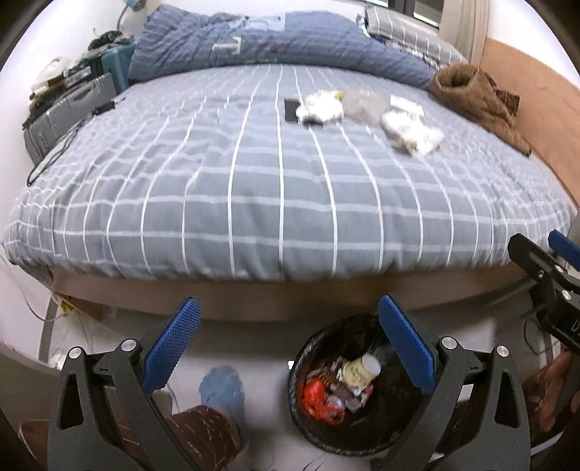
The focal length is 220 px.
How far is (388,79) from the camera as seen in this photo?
76.1 centimetres

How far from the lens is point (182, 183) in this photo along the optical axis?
0.207m

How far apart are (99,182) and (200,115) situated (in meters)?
0.200

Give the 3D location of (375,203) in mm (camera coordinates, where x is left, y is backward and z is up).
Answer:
(-87, -207, 35)

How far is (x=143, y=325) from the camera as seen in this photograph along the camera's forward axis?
1.949 ft

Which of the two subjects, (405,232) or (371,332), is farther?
(371,332)

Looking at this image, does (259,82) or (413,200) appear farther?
(259,82)

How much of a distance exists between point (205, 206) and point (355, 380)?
1.616 ft

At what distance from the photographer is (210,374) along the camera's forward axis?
0.493 meters

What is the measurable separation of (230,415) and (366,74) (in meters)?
1.309

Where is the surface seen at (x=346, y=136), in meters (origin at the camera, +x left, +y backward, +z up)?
(-0.083, -0.288, 0.145)

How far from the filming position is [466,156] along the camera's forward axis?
0.303 meters

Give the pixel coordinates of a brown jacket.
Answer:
(475,94)

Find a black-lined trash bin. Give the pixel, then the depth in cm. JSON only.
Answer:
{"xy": [308, 348], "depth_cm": 35.4}

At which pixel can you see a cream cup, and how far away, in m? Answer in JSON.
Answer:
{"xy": [361, 368], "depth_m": 0.439}

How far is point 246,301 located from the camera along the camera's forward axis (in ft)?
0.999

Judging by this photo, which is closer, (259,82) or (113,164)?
(113,164)

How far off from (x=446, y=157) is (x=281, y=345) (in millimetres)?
600

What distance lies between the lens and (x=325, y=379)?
0.461 metres

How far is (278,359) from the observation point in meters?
0.557

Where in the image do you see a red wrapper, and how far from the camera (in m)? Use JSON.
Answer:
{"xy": [314, 395], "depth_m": 0.436}
